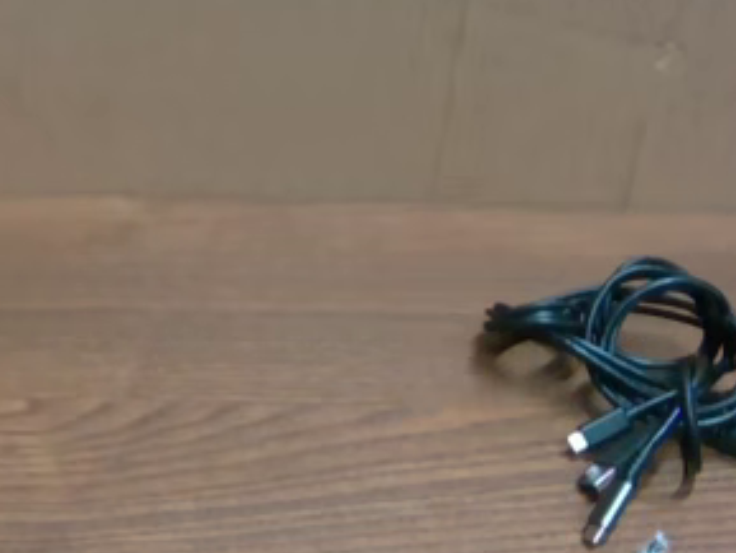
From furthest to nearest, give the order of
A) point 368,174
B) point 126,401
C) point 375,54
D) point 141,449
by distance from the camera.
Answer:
point 368,174 → point 375,54 → point 126,401 → point 141,449

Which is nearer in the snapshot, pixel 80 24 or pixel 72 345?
pixel 72 345

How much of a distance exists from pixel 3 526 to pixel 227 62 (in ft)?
1.20

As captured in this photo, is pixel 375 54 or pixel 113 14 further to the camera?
pixel 375 54

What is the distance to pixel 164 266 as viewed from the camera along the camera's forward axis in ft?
1.68

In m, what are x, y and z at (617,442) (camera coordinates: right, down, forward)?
(0.110, 0.075, 0.391)

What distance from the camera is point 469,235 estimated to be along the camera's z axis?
591 mm

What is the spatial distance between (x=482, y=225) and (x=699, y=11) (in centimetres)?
20.3

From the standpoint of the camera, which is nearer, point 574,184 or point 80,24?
point 80,24

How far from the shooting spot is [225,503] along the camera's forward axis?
0.34 meters

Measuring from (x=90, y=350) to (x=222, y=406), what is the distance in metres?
0.09

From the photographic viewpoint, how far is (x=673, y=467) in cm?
39.2

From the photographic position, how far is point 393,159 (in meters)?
0.62

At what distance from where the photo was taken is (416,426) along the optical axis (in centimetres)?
39.6

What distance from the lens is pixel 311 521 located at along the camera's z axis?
0.33 metres

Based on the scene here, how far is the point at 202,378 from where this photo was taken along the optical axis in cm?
41.0

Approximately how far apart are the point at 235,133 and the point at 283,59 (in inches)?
2.45

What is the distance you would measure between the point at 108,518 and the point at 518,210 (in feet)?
1.35

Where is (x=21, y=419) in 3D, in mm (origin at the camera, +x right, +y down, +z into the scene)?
(-162, 66, 366)

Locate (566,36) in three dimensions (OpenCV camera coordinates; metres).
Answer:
(0.133, -0.164, 0.603)

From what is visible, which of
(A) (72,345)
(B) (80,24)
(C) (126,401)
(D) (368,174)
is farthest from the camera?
(D) (368,174)

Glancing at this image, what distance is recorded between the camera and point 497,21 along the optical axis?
590 mm

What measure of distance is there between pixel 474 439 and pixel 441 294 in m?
0.14
